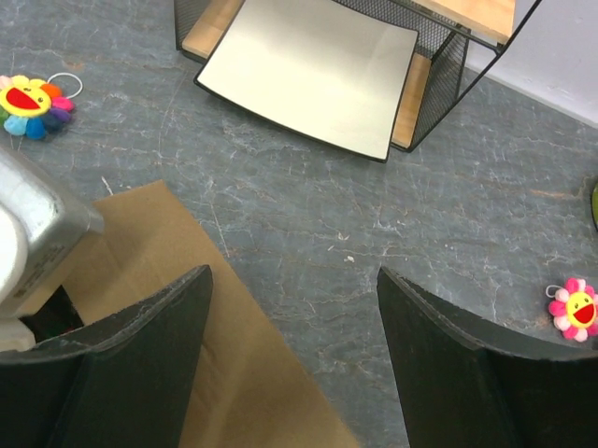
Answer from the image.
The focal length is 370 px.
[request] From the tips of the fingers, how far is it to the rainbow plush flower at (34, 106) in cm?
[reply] Roughly 33.0 cm.
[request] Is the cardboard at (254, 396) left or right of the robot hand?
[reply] Left, as far as I can tell.
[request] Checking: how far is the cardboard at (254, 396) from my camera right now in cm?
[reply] The camera is 13.5 cm from the cardboard at (254, 396).
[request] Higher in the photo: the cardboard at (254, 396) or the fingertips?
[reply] The fingertips are higher in the photo.
